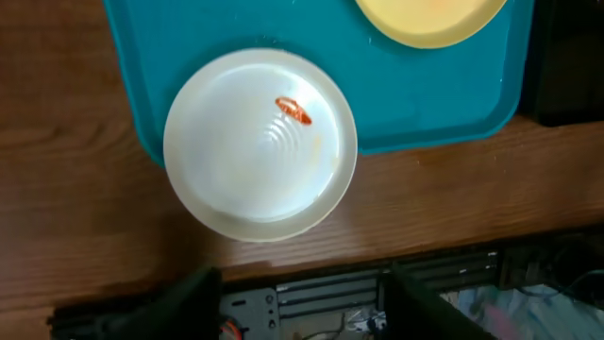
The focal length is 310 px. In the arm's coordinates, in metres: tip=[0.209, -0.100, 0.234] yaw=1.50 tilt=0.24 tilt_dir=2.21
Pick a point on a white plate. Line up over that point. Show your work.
White plate: pixel (260, 142)
Going straight down, the gripper lands at: (261, 135)
Gap right in the image ≈ -0.002 m
Gap up in the image ≈ -0.006 m
Image right, in the arm's axes = (cos(yaw), sin(yaw)) = (cos(1.50), sin(1.50)) = (0.071, 0.997)
Image up, in the arm's axes = (-sin(yaw), cos(yaw)) = (-0.997, 0.071)
Move = gap right · image right + gap up · image up = -0.002 · (0.071, 0.997) + (-0.006) · (-0.997, 0.071) = (0.006, -0.002) m
New position = tip + move = (0.209, -0.100) + (0.006, -0.002) = (0.215, -0.102) m
Distance to move = √(0.006² + (-0.002)²) = 0.006 m
Lined up already (within 0.02 m)? 0.006 < 0.02, so yes
